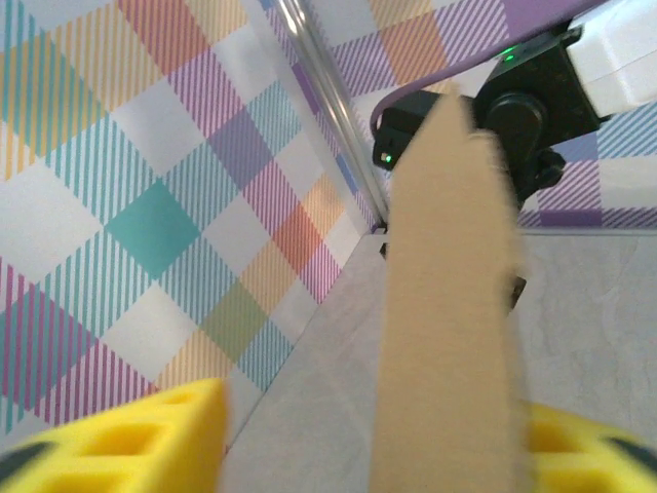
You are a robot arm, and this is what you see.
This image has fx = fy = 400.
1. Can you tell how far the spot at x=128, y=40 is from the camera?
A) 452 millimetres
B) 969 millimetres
A
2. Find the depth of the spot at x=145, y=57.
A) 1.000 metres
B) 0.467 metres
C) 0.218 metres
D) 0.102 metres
B
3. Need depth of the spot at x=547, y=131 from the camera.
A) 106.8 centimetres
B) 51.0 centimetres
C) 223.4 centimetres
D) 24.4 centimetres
D
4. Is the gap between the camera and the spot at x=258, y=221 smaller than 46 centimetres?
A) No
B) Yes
A
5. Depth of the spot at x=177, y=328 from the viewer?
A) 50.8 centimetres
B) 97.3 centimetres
A
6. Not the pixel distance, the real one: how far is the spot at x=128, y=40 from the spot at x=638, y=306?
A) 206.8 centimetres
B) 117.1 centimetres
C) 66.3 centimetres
C
